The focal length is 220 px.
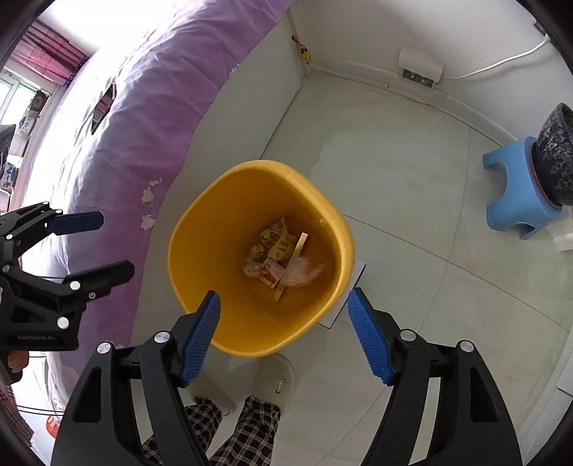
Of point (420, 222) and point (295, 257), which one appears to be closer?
point (295, 257)

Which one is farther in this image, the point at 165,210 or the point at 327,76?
the point at 327,76

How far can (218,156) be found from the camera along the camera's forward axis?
49.4 centimetres

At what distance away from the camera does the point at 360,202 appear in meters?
0.592

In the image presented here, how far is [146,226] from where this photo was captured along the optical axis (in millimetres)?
318

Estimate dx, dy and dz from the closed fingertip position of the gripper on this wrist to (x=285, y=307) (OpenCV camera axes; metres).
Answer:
(-0.001, 0.108, 0.301)

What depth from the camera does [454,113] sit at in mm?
525

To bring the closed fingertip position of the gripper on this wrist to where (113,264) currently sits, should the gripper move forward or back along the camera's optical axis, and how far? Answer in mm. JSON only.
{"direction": "back", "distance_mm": 21}

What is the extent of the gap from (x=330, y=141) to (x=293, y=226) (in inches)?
14.19

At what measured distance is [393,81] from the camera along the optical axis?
56.6 centimetres

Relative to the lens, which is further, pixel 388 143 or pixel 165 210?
pixel 388 143

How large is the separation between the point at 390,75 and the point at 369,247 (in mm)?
602

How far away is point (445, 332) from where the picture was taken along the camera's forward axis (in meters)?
0.475

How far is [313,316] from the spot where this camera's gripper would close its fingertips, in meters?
0.110

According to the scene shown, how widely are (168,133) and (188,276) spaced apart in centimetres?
22.4

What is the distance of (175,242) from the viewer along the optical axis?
0.278 meters

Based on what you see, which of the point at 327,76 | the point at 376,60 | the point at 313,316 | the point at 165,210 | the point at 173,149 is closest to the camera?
the point at 313,316

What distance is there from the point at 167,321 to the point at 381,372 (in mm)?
646

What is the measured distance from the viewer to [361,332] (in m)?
0.095

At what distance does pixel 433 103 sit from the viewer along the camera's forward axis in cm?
55.0

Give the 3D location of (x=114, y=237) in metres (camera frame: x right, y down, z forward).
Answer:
(-0.262, 0.003, 0.264)

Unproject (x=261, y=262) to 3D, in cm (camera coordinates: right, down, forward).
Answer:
(-5.0, 5.5, 45.5)

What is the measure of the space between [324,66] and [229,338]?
893 millimetres

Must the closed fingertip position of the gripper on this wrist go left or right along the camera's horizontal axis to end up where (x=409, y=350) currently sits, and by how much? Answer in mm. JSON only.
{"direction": "right", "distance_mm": 45}

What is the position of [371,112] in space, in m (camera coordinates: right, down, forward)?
(0.290, -0.416, 0.620)

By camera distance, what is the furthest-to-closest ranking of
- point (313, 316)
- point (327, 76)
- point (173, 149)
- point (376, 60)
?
point (327, 76) > point (376, 60) > point (173, 149) > point (313, 316)

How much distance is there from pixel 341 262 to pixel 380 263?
15.47 inches
